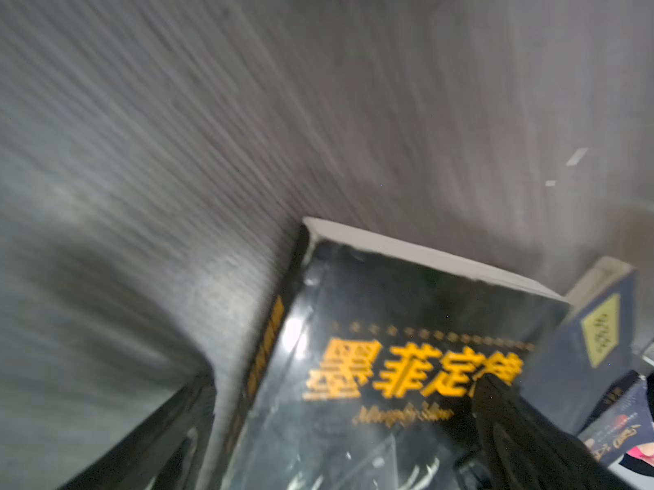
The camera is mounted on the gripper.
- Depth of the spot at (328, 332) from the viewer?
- Roughly 9.2 cm.
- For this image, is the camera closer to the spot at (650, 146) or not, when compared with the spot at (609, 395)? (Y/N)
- Y.
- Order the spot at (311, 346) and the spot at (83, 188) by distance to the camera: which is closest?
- The spot at (83, 188).
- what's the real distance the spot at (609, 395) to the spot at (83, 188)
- Roughly 55.9 cm.
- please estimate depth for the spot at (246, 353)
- Roughly 10.3 cm.
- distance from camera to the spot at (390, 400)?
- Roughly 11.9 cm.
